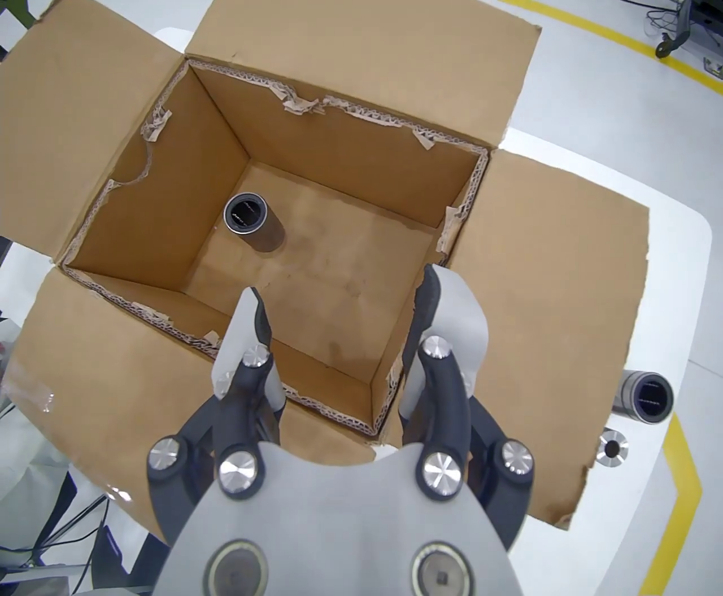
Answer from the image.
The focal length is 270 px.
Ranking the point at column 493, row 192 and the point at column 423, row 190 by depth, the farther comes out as the point at column 423, row 190.
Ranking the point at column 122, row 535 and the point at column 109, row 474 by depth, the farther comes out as the point at column 122, row 535.
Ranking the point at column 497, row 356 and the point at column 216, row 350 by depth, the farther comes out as the point at column 216, row 350.
